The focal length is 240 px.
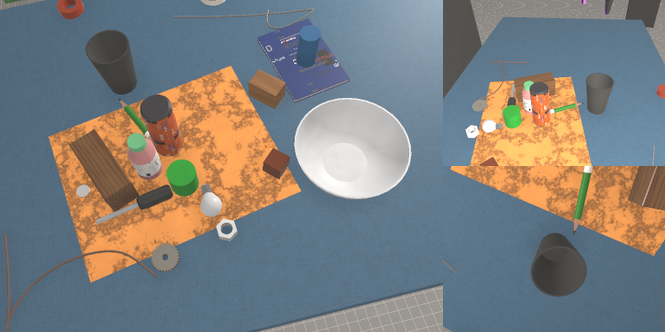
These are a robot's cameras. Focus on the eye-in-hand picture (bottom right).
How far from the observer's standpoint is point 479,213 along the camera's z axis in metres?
0.43

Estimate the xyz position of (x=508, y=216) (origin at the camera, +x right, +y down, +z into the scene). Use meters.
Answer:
(-0.083, -0.059, 0.438)

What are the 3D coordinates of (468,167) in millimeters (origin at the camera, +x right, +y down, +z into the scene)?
(-143, -138, 406)

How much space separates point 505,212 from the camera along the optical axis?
1.428 ft

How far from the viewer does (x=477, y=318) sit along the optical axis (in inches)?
19.95

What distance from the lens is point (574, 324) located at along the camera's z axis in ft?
1.72

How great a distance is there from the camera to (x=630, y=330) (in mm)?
534

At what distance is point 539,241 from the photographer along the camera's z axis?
1.498 feet

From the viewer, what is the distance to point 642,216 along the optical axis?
452 millimetres

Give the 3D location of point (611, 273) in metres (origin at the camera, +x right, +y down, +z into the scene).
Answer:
(0.111, 0.048, 0.486)

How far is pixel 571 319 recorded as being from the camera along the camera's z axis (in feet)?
1.70

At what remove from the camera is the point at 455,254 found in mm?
455
